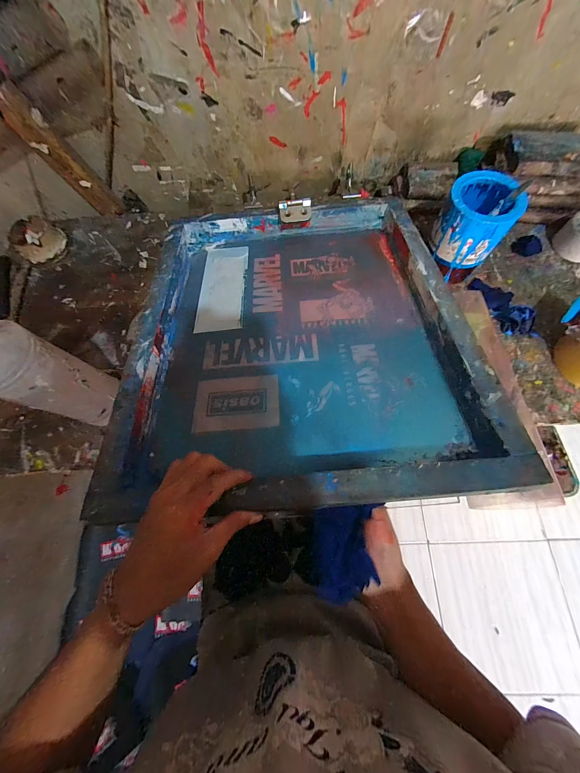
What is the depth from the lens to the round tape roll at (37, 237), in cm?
59.8
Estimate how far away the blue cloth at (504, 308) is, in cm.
49.8
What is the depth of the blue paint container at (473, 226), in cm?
48.8
